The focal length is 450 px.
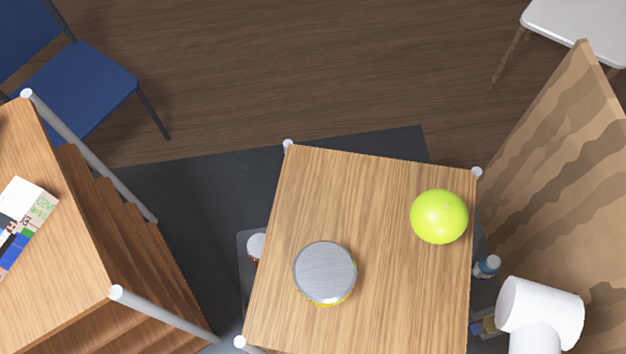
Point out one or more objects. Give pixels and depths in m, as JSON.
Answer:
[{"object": "bottle", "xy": [485, 267], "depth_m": 1.073}]

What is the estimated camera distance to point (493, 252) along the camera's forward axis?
1744mm

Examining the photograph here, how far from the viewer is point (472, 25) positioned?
2.515 m

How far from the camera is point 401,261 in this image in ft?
2.080

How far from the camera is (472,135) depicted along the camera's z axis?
2225 mm

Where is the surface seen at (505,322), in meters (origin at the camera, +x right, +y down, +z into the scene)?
(0.310, 0.237, 0.749)

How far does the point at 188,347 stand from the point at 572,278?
1023 mm

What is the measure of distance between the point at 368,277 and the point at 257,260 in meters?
0.485

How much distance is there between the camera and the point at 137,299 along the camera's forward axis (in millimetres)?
600

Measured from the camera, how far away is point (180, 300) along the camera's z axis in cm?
97.5

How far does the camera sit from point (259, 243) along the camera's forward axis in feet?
3.473

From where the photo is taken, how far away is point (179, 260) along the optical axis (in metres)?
1.180

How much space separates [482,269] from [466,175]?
47.9 centimetres

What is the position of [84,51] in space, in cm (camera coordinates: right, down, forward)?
(-99.2, -54.5, 193.0)
